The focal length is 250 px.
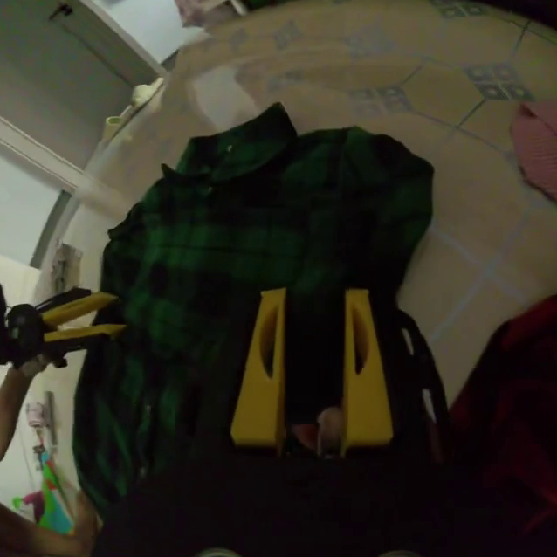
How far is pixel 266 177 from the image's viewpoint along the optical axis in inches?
11.21

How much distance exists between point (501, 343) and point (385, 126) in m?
0.259

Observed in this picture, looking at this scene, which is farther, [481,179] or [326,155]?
[326,155]

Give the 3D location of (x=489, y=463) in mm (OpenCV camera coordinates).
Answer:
(126, 114, 86)

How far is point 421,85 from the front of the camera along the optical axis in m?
0.235

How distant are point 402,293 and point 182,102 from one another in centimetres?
81.5

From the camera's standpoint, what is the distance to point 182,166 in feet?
1.243

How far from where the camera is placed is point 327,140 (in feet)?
0.855

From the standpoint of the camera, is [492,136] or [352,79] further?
[352,79]

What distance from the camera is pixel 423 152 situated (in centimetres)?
20.9

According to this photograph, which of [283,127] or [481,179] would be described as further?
[283,127]

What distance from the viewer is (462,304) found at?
0.154 metres

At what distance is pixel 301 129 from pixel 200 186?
0.540 ft

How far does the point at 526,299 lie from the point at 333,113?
0.316 m

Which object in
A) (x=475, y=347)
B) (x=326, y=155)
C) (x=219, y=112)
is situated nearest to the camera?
(x=475, y=347)

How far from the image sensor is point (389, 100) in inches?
9.89

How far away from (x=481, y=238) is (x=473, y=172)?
73 millimetres

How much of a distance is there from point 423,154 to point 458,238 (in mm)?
103

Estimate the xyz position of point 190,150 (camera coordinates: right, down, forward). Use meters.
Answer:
(-0.152, -0.213, 0.377)

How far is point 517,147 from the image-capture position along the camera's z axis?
152mm

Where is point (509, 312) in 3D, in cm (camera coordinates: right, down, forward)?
(17.1, 2.3, 13.0)

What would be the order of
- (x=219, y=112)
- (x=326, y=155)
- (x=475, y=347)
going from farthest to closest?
(x=219, y=112), (x=326, y=155), (x=475, y=347)

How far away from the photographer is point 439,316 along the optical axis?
0.160 m
